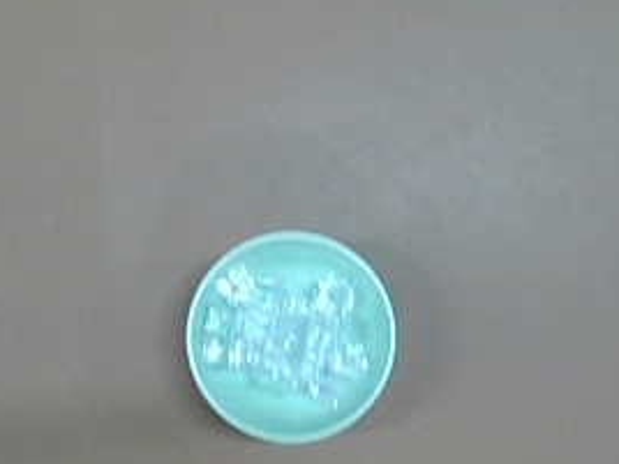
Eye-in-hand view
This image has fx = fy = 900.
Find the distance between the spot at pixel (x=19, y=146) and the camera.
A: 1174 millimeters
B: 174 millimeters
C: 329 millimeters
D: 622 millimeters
D: 622 millimeters
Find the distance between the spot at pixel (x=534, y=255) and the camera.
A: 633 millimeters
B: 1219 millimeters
A: 633 millimeters
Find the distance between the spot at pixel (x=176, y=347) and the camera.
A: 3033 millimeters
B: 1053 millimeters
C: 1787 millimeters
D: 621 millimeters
D: 621 millimeters
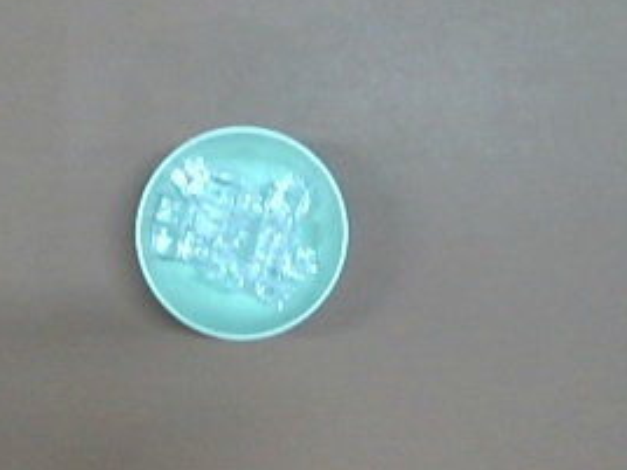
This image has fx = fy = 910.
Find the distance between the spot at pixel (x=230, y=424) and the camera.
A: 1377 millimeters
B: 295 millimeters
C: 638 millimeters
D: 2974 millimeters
C: 638 millimeters
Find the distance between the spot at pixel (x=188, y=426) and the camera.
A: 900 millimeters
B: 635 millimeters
B: 635 millimeters
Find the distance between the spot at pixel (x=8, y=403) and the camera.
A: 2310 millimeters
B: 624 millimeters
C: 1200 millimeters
B: 624 millimeters
